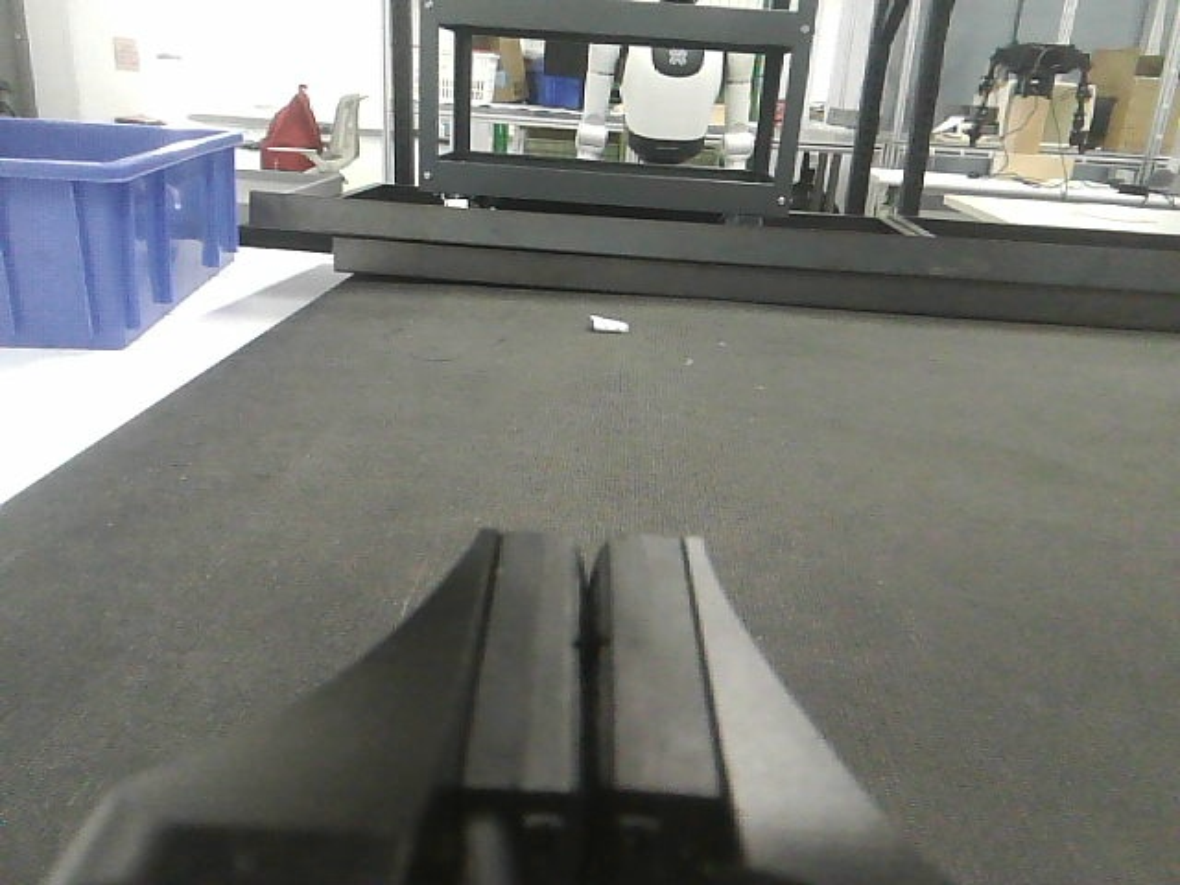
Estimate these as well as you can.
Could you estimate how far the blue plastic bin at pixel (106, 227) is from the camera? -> about 734 millimetres
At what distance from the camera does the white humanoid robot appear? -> about 2451 millimetres
